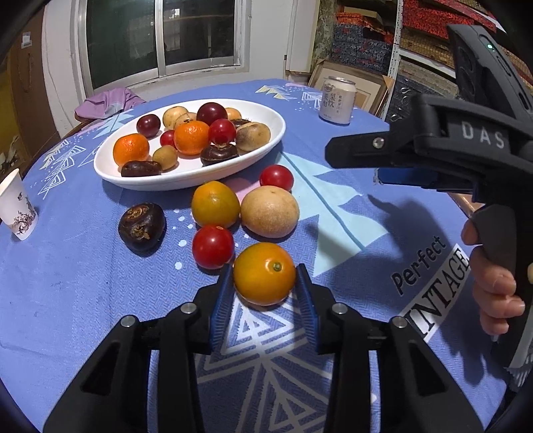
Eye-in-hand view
the white plate at (189, 173) → the dark brown fruit at (141, 226) length = 2.2 inches
range to the drink can at (339, 92) = 11.7 inches
breadth of the larger orange fruit at (263, 269) = 1.4 inches
straight-line distance the drink can at (339, 92) to the larger orange fruit at (263, 269) = 13.7 inches
depth to the dark brown fruit at (141, 226) = 5.4 inches
the white plate at (189, 173) camera distance = 6.0 inches
